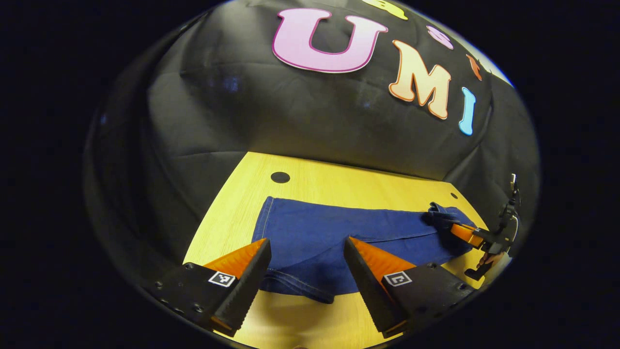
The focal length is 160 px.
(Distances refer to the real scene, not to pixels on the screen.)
Report the point-to-point distance between the spot at pixel [330, 245] and the spot at pixel [442, 187].
Answer: 735 mm
please estimate depth for the spot at pixel [272, 81]
Answer: 349 mm
I'd like to know which is nearer the camera: the spot at pixel [363, 289] or the spot at pixel [220, 218].
Answer: the spot at pixel [363, 289]
Which is the closer of the two, the spot at pixel [330, 245] or the spot at pixel [304, 192]?
Answer: the spot at pixel [330, 245]
Verify: the spot at pixel [442, 187] has smaller depth from the camera than the spot at pixel [321, 100]. Reply YES or NO.
Answer: NO
Give me the direct distance from the spot at pixel [220, 218] to the spot at pixel [363, 289].
Answer: 288 mm
dist the spot at pixel [272, 81] to the spot at pixel [321, 100]?
Answer: 154 mm
